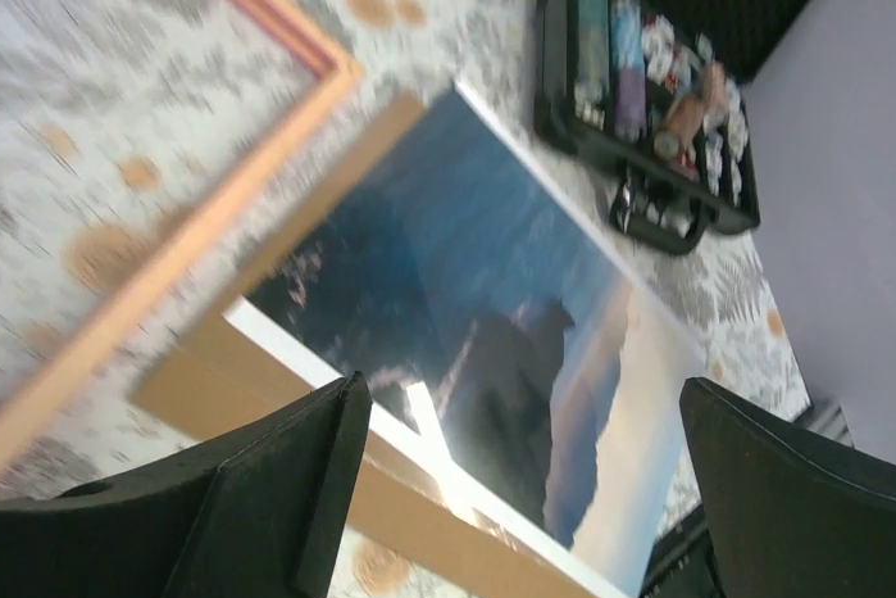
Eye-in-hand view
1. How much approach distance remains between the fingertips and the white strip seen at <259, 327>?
12.5 centimeters
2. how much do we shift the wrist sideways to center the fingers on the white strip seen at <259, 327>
16.3 centimeters left
